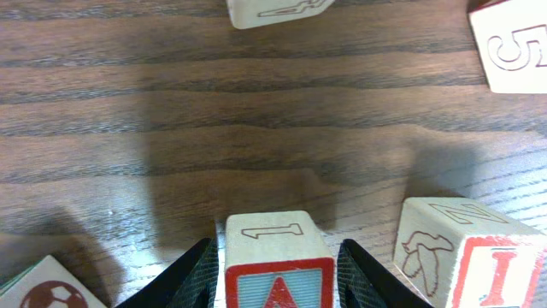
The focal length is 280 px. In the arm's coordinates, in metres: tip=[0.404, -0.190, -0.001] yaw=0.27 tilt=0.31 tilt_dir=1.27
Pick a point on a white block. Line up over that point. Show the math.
White block: pixel (508, 21)
Spot straight below the gripper: (272, 252)
Gap right in the image ≈ 0.071 m
Gap up in the image ≈ 0.075 m
Image right, in the arm's axes = (cos(yaw), sin(yaw)) = (cos(0.27), sin(0.27)) = (0.964, 0.267)
Image up, in the arm's axes = (-sin(yaw), cos(yaw)) = (-0.267, 0.964)
Move = gap right * image right + gap up * image up = 0.071 * (0.964, 0.267) + 0.075 * (-0.267, 0.964) = (0.048, 0.091) m
Target = tip + move = (0.404, -0.190) + (0.048, 0.091) = (0.452, -0.099) m
Distance to move = sqrt(0.048^2 + 0.091^2) = 0.103 m
Lined up before the move (within 0.02 m)? 0.103 >= 0.02, so no
